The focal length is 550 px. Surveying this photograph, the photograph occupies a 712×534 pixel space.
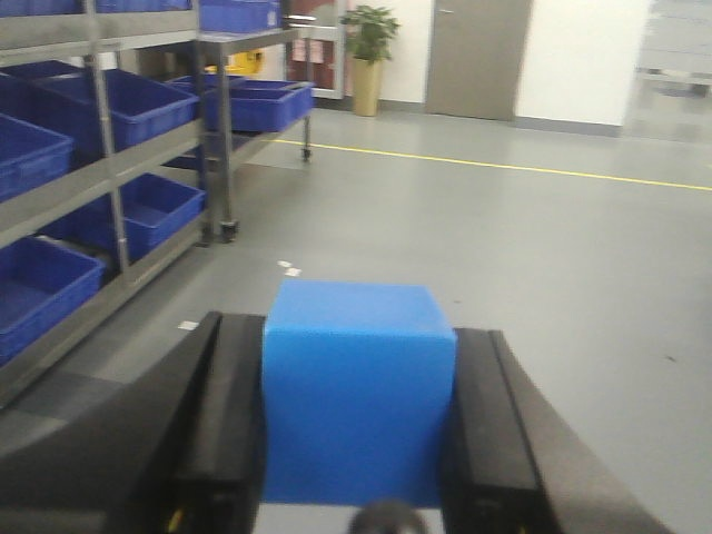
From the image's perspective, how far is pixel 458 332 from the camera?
106mm

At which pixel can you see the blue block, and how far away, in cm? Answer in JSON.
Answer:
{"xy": [357, 388], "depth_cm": 9.7}

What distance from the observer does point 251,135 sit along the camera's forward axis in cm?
284.1

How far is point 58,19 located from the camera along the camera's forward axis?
1.38m

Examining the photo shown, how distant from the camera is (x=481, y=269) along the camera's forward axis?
2.32 meters

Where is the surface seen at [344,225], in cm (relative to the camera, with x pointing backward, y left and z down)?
(-269.1, -0.6, -7.8)

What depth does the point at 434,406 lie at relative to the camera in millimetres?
95

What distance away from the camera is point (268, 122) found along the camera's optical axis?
2.80 meters

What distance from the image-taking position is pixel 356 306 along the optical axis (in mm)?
103

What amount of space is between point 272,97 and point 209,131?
81.9 centimetres

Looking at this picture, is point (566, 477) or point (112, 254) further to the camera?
point (112, 254)

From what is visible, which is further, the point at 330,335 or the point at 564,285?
the point at 564,285

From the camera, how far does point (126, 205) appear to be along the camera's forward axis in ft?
7.38

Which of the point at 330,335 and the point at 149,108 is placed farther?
the point at 149,108

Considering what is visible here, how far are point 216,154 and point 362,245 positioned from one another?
74.8 cm

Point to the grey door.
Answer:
(480,55)

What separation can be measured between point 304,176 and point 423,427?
328.2cm

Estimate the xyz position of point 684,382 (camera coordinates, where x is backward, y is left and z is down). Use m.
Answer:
(-1.697, -1.039, 0.430)

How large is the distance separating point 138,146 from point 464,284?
1305mm
